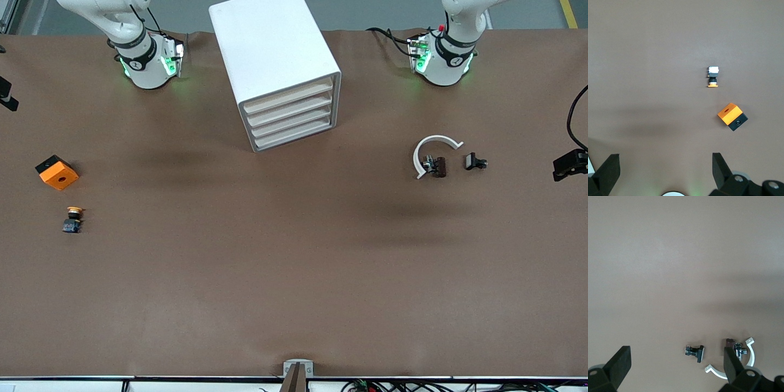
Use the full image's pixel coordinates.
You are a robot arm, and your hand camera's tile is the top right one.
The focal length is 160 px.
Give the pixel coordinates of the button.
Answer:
(712,77)

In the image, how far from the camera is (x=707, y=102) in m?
0.64

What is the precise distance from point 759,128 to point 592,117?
69.5cm

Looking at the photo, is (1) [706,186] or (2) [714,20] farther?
(1) [706,186]

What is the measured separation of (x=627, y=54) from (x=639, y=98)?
18.2 cm

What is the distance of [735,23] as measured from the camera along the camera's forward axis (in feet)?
1.99

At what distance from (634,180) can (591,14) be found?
2.313ft

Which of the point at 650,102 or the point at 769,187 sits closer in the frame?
the point at 769,187

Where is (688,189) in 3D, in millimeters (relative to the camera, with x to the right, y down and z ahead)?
(13, 402, 692)

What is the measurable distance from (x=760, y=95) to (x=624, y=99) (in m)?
0.55

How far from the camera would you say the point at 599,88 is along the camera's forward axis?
62.2 centimetres

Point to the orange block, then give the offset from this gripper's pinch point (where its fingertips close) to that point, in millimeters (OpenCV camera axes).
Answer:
[732, 116], offset (186, 6, 413)

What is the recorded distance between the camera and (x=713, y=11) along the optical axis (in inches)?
23.53

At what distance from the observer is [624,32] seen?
1.960 ft

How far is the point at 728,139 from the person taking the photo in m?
0.67

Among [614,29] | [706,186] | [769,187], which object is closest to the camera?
[769,187]

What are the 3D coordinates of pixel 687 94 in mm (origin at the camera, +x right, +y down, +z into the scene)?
(6, -14, 637)

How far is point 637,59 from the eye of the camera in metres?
0.61

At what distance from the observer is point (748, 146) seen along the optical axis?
2.205 feet
